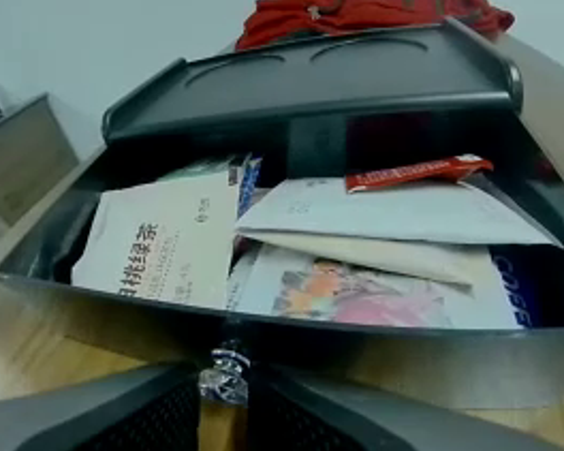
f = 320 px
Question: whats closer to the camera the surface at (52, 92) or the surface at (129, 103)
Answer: The surface at (129, 103)

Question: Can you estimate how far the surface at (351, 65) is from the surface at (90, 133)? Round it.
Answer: 134 centimeters

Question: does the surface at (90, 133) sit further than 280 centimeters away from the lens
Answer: Nope

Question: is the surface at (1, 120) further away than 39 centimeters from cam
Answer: Yep

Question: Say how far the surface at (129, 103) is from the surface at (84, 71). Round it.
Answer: 111 centimeters

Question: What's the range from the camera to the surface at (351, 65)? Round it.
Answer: 20 centimeters

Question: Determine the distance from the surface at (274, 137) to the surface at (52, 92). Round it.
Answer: 140 centimeters

